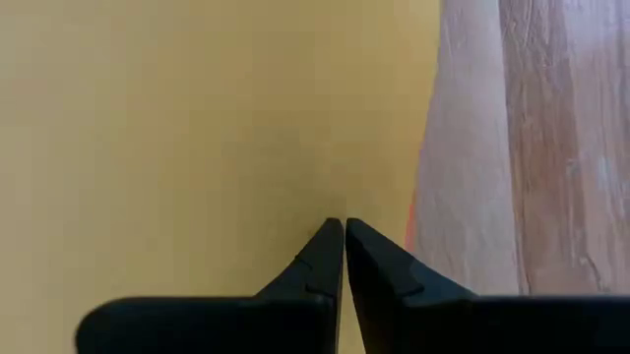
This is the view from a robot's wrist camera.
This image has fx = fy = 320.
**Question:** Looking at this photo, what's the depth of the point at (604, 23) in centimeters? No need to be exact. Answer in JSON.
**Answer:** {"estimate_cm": 13}

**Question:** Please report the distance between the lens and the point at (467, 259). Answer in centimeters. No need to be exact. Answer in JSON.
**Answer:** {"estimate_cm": 12}

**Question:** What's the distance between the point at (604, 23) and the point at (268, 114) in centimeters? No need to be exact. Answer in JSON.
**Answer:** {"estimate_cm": 15}

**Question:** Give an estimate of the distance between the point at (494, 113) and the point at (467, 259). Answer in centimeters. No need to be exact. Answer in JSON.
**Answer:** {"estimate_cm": 6}

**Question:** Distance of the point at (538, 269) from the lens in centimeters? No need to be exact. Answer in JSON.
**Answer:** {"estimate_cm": 12}

